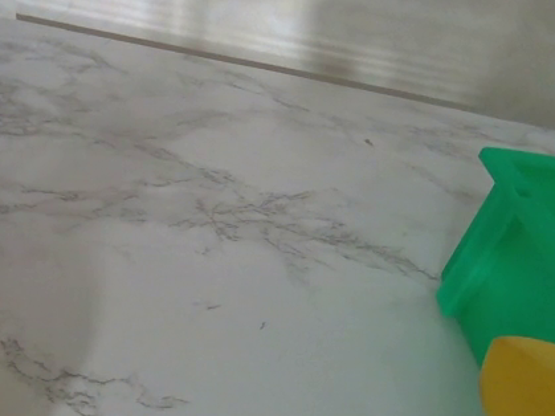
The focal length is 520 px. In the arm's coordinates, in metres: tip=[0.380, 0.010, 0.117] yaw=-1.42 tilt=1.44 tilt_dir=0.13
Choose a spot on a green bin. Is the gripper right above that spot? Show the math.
Green bin: pixel (545, 264)
Going straight down, the gripper lands: below the image
Offset right in the image ≈ 0.133 m
Offset up in the image ≈ 0.087 m
Image right, in the arm's axes = (cos(yaw), sin(yaw)) = (cos(-1.42), sin(-1.42)) = (0.150, -0.989)
Image up, in the arm's axes = (-sin(yaw), cos(yaw)) = (0.989, 0.150)
Move = offset right * image right + offset up * image up = 0.133 * (0.150, -0.989) + 0.087 * (0.989, 0.150) = (0.106, -0.118) m
Target = tip + move = (0.380, 0.010) + (0.106, -0.118) = (0.486, -0.108) m
Length of the move = sqrt(0.106^2 + (-0.118)^2) = 0.159 m
Lined up (within 0.02 m)? 0.159 >= 0.02, so no
